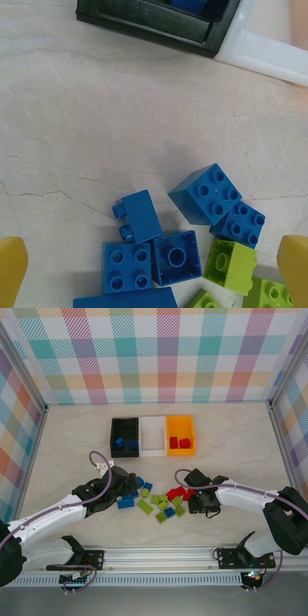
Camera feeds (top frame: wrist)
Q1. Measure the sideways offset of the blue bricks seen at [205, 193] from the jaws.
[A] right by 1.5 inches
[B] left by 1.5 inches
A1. [A] right by 1.5 inches

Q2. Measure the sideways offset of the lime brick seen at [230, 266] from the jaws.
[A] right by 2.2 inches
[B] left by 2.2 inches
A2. [A] right by 2.2 inches

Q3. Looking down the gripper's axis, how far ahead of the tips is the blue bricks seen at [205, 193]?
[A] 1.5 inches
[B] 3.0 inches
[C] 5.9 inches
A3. [B] 3.0 inches

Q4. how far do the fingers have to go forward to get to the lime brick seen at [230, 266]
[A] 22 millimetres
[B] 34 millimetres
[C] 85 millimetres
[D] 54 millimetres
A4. [D] 54 millimetres

